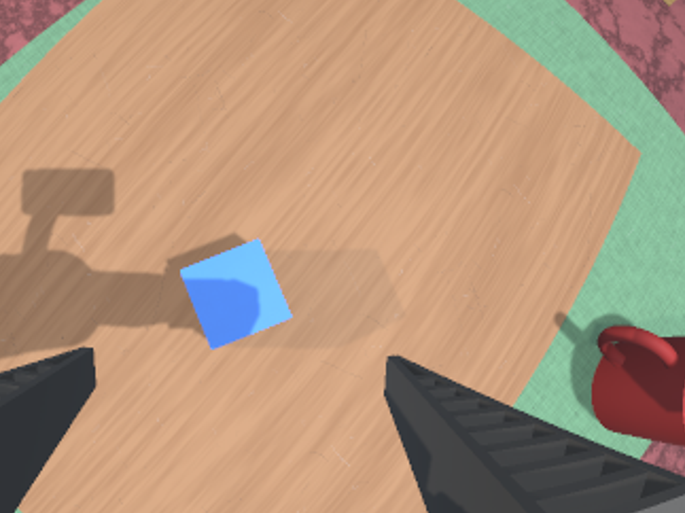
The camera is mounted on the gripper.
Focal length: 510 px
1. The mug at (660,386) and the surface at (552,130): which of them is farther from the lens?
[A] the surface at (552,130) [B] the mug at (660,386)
A
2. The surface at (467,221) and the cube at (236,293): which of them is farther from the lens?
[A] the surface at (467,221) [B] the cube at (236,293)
A
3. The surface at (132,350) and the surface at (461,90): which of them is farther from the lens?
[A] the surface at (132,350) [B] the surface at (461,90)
B
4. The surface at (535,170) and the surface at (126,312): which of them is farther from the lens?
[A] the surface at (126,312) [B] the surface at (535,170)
B
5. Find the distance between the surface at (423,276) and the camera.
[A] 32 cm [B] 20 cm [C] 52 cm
A
